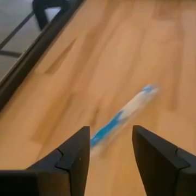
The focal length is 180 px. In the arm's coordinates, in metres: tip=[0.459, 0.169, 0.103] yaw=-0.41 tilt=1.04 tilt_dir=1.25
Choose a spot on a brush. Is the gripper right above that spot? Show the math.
Brush: at (123, 115)
Spot straight below the gripper: (121, 179)
Error right in the image ≈ 0.009 m
Error up in the image ≈ 0.076 m
Image right, in the arm's axes = (cos(yaw), sin(yaw)) = (cos(-0.41), sin(-0.41)) = (0.917, -0.399)
Image up, in the arm's axes = (-sin(yaw), cos(yaw)) = (0.399, 0.917)
Move = error right * image right + error up * image up = 0.009 * (0.917, -0.399) + 0.076 * (0.399, 0.917) = (0.039, 0.066) m
Target = tip + move = (0.459, 0.169) + (0.039, 0.066) = (0.498, 0.235) m
Length of the move = sqrt(0.039^2 + 0.066^2) = 0.077 m
Lined up (within 0.02 m)? 0.077 >= 0.02, so no
